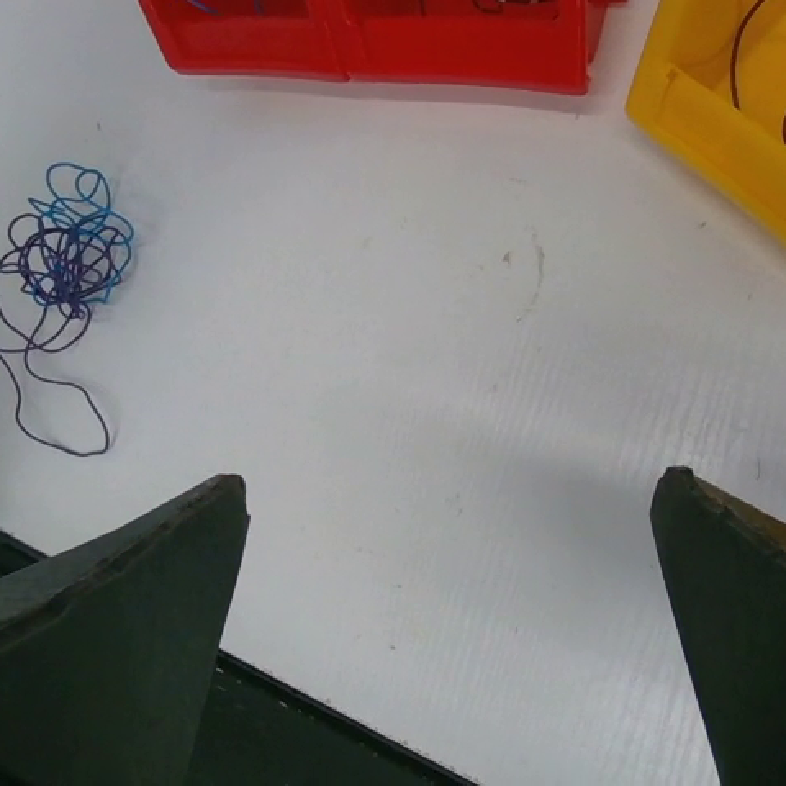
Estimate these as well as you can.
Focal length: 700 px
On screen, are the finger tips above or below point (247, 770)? Above.
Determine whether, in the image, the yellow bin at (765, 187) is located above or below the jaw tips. Above.
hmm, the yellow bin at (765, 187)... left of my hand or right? Right.
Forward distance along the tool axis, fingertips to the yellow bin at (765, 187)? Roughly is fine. ~0.13 m.
